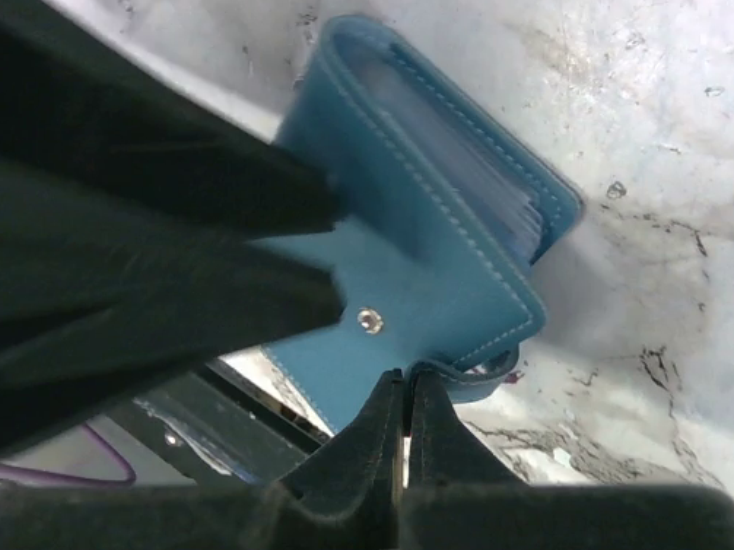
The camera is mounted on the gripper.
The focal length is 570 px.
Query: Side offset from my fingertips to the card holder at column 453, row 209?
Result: right by 0.009m
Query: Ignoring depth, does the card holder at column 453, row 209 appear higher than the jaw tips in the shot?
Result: yes
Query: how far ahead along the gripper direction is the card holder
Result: 0.014m
